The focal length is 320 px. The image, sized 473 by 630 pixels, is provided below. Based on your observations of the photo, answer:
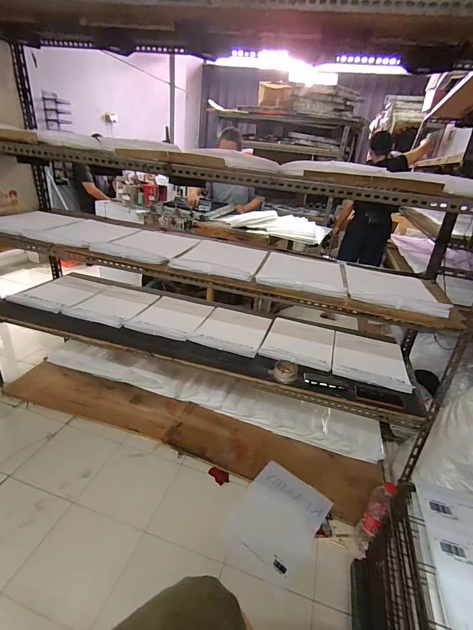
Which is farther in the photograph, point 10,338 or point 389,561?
point 10,338

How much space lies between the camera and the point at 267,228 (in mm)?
2135

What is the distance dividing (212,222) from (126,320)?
1.009m

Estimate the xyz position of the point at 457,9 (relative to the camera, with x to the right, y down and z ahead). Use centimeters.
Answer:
(51.9, -71.7, 76.3)

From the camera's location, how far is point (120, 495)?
4.195 ft

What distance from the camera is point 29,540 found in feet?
3.681

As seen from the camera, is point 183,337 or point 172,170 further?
point 183,337

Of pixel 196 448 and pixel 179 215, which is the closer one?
pixel 196 448

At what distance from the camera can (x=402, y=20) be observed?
3.470 feet

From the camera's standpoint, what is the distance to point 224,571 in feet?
3.603

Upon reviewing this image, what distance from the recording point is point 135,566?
1.066m

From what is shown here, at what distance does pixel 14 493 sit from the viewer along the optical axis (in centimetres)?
125.8

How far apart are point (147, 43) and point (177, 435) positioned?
5.448 ft

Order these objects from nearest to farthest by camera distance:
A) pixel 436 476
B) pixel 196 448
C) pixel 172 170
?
pixel 172 170, pixel 436 476, pixel 196 448

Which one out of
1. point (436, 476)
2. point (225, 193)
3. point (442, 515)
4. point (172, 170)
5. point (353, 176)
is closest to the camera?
point (442, 515)

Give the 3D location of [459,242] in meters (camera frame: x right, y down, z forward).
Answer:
(0.955, -0.312, 1.385)

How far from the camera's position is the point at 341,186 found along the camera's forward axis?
0.951m

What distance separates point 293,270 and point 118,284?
1.231m

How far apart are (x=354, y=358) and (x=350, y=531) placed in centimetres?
67.5

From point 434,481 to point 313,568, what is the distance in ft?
1.796

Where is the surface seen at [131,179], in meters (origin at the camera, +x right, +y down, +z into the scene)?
(-0.844, -1.089, 2.601)

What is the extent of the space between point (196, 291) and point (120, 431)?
62.71 inches

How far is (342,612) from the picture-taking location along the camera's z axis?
39.88 inches
